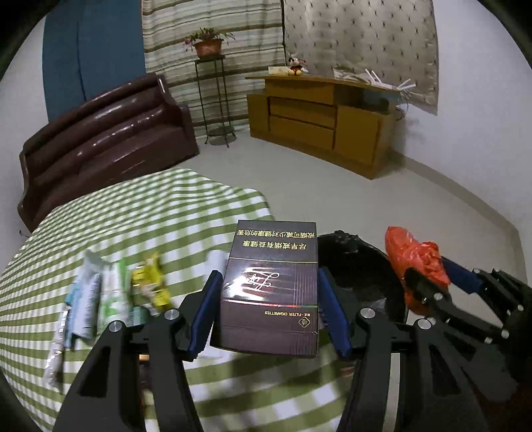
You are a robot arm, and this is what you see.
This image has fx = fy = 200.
Teleop here, how wide is the dark cigarette carton located at (x=271, y=289) so I can set the jaws in inches? approx. 2.0 inches
Can you see whether the yellow wrapper located at (x=153, y=282) or the plant stand located at (x=220, y=131) is farther from the camera? the plant stand
The brown sofa located at (x=103, y=140) vs the green-checked table located at (x=140, y=219), which is nearer the lens? the green-checked table
